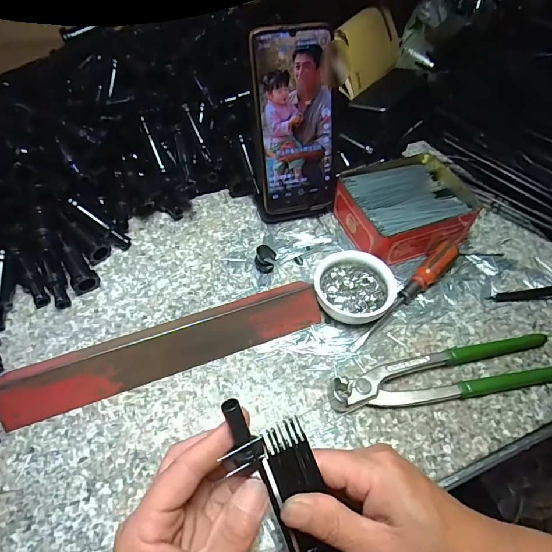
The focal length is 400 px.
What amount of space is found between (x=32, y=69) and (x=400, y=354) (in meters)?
0.537

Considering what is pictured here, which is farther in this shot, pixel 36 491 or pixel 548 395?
pixel 548 395

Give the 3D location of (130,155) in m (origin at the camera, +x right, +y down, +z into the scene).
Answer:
(-0.164, -0.136, 0.453)

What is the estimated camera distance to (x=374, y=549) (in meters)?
0.206

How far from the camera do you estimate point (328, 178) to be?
423 millimetres

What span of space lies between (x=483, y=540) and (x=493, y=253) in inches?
11.78

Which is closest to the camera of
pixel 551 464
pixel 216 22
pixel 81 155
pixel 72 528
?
pixel 72 528

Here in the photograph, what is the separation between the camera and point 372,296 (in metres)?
0.370

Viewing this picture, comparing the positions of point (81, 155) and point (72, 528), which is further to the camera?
point (81, 155)

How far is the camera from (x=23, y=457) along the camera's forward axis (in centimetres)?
28.8

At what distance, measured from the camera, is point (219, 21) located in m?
0.486

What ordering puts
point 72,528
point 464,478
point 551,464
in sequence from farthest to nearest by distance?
point 551,464, point 464,478, point 72,528

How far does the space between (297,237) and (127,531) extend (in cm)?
30.3

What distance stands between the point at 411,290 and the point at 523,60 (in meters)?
0.363

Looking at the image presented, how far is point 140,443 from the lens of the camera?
0.297 meters

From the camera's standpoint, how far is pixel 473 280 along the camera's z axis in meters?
0.404

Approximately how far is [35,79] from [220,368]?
1.398 feet

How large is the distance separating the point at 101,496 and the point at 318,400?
0.553 ft

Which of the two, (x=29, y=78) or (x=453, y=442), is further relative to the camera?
(x=29, y=78)

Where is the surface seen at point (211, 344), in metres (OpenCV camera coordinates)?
(-0.055, 0.058, 0.338)

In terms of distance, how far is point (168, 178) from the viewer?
43.1 centimetres

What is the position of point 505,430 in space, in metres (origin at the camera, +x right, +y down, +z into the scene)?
(0.179, 0.120, 0.313)

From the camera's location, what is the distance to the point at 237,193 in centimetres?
46.3
